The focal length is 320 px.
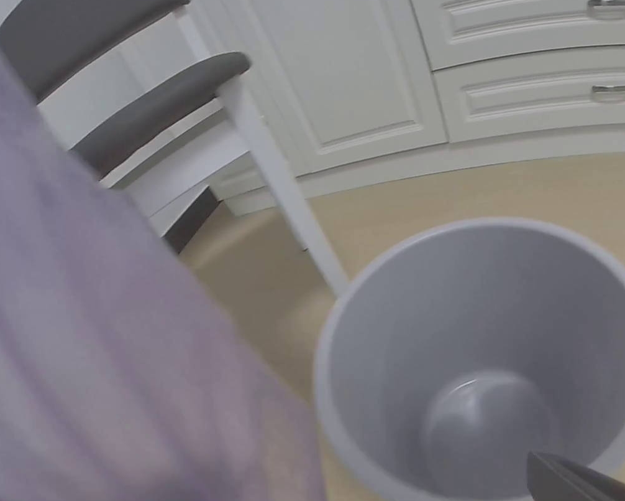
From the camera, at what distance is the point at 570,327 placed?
0.698 feet

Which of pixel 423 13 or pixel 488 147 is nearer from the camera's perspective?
pixel 423 13

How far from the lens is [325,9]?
2.087ft

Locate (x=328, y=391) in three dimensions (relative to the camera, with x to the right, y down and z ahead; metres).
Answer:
(0.009, 0.091, 0.198)

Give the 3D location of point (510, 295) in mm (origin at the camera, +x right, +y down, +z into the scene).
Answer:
(185, 38, 263)

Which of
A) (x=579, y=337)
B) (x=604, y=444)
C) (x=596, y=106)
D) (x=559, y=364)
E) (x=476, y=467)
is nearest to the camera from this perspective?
(x=604, y=444)

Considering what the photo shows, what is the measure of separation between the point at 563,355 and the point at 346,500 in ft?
1.025

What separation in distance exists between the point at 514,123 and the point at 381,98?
31.7 cm

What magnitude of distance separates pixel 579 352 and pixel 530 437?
0.146m

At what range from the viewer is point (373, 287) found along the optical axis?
0.269 m

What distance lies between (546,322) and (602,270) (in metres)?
0.096

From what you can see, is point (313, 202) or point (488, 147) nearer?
point (488, 147)

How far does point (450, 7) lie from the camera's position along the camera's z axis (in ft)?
1.756

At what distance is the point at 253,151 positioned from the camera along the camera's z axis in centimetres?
32.5

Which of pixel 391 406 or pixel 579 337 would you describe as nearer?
pixel 579 337

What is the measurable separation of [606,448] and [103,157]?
409 millimetres

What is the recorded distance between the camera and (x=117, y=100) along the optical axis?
93.0cm

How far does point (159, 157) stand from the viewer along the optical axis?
1.040 feet

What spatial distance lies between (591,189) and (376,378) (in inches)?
24.58

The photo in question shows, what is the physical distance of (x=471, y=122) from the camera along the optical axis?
684 mm

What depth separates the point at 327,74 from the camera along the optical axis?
740 mm

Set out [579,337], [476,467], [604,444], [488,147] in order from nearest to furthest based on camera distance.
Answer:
[604,444]
[579,337]
[476,467]
[488,147]

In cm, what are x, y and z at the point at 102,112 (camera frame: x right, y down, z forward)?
(-66.4, -43.9, 92.0)
